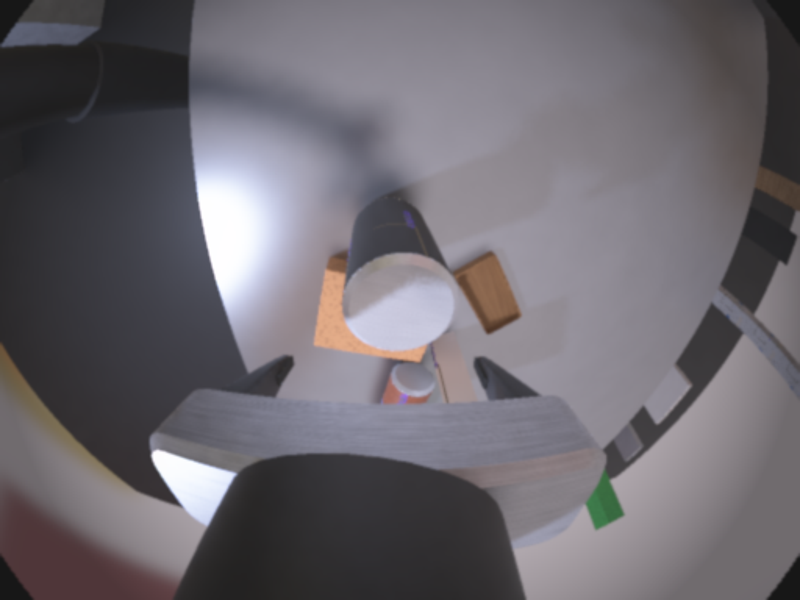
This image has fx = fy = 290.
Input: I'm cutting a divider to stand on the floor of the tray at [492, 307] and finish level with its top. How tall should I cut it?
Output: 8 millimeters
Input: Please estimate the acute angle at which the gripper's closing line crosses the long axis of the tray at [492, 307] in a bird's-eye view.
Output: 59°
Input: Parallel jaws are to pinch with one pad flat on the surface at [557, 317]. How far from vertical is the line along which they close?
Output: 0°
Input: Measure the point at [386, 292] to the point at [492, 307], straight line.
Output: 199 millimeters
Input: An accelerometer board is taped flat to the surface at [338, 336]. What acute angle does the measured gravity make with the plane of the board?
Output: 90°
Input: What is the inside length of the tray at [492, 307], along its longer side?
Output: 90 millimeters
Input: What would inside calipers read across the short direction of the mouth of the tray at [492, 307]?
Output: 44 millimeters
